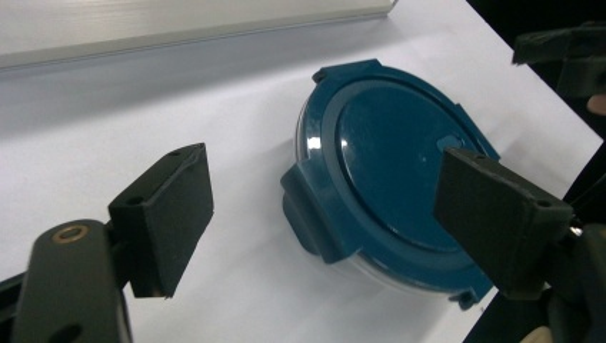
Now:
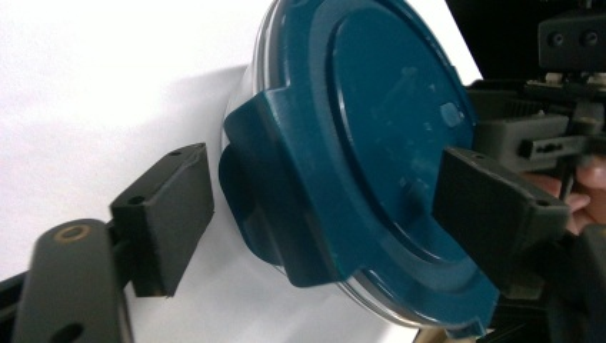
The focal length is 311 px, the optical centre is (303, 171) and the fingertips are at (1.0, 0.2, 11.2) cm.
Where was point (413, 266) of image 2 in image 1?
[409, 253]
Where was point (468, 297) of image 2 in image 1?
[462, 275]
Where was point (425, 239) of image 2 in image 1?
[419, 235]
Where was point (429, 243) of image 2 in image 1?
[425, 239]
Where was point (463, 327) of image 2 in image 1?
[461, 295]
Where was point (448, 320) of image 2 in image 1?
[442, 288]
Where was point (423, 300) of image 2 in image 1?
[418, 273]
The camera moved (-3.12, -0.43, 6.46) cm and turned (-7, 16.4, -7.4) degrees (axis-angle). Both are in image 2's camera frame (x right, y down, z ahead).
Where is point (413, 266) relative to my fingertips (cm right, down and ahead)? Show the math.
In image 1: (409, 253)
Lens distortion: small
With the camera's turn undone = (409, 253) rotated by (7, -16.4, 7.4) degrees = (307, 217)
Disparity in x = 307 − 413 = -106 px
Pixels from centre = 307 − 303 = 4 px
Depth = (focal length × move right − pixels from centre × move ahead) ÷ disparity = (311 × (-3.12) − 4 × 6.46) ÷ (-106) = (-970.32 − 25.84) ÷ (-106) = -996.16 ÷ (-106) = 9.4 cm
Right of the camera = (x − centre x) × depth ÷ focal length = (413 − 303) × 9.4 ÷ 311 = 3.3 cm
Down from the camera = (y − centre y) × depth ÷ focal length = (266 − 171) × 9.4 ÷ 311 = 2.9 cm
From the fingertips = (right, down, depth) − fingertips = (3.3, 2.9, 9.4) − (1.0, 0.2, 11.2) = (2.3, 2.7, -1.8) cm
Between the fingers? no
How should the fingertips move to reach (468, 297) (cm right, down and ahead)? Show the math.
In image 1: (462, 275)
Lens distortion: small
With the camera's turn undone = (462, 275) rotated by (7, -16.4, 7.4) degrees = (348, 239)
Disparity in x = 348 − 468 = -120 px
Pixels from centre = 348 − 303 = 45 px
Depth = (focal length × move right − pixels from centre × move ahead) ÷ disparity = (311 × (-3.12) − 45 × 6.46) ÷ (-120) = (-970.32 − 290.7) ÷ (-120) = -1261.02 ÷ (-120) = 10.5 cm
Right of the camera = (x − centre x) × depth ÷ focal length = (468 − 303) × 10.5 ÷ 311 = 5.6 cm
Down from the camera = (y − centre y) × depth ÷ focal length = (297 − 171) × 10.5 ÷ 311 = 4.3 cm
From the fingertips = (right, down, depth) − fingertips = (5.6, 4.3, 10.5) − (1.0, 0.2, 11.2) = (4.6, 4.1, -0.7) cm
Between the fingers? no
